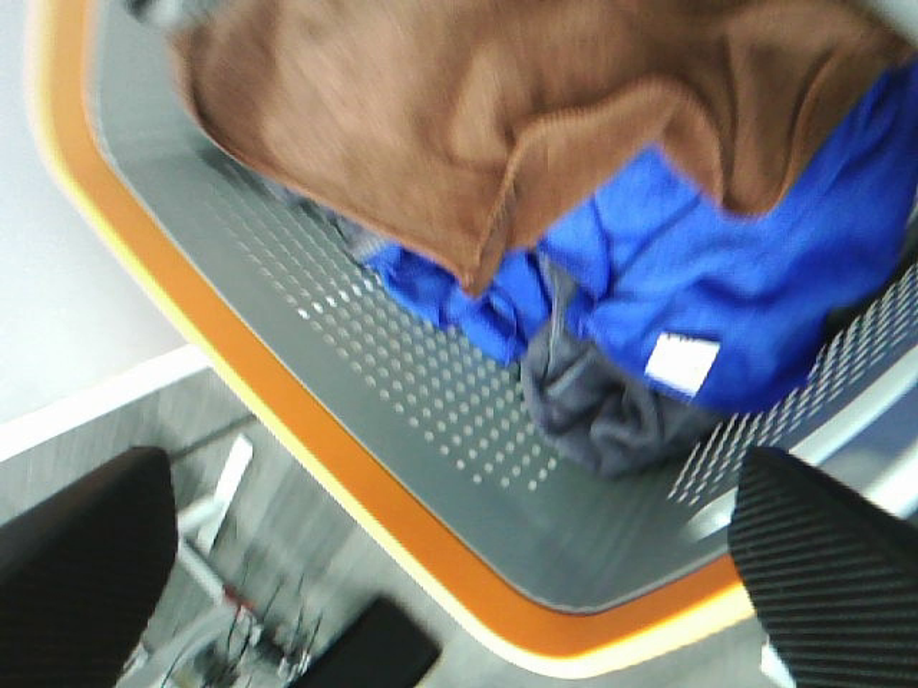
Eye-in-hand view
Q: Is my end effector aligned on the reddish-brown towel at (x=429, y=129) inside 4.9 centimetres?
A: Yes.
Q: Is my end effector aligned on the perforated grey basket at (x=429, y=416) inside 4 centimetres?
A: No.
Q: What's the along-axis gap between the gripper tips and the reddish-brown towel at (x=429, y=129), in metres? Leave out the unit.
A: 0.227
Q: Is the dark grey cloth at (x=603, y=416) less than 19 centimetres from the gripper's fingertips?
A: No.
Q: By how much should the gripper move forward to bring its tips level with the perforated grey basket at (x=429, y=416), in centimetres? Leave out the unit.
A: 20.6
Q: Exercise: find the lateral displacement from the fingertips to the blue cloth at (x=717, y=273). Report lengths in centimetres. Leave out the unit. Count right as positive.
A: 11.3
